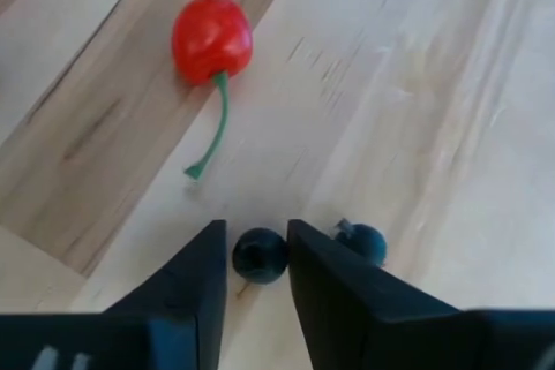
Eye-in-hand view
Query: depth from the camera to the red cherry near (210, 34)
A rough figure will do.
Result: 10 cm
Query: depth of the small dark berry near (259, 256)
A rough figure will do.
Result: 10 cm
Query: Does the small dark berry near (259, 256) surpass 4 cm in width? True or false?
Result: false
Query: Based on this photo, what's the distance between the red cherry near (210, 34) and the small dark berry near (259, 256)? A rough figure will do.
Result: 6 cm
